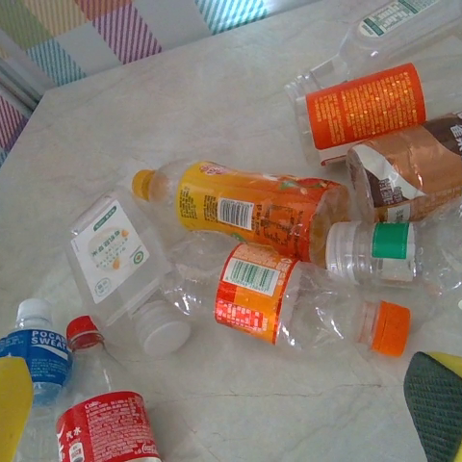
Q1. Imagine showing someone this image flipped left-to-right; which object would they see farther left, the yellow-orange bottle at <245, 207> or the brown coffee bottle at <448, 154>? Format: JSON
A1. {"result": "the brown coffee bottle"}

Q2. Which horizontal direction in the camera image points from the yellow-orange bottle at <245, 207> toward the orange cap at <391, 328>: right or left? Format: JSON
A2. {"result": "right"}

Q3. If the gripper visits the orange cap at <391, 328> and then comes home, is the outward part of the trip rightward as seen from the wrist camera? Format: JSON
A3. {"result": "yes"}

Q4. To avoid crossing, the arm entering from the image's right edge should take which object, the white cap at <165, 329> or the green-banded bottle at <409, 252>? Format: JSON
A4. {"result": "the green-banded bottle"}

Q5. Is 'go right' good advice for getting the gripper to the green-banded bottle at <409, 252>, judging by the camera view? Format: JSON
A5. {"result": "yes"}

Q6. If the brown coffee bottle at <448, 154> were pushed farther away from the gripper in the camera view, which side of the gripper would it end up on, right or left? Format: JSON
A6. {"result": "right"}

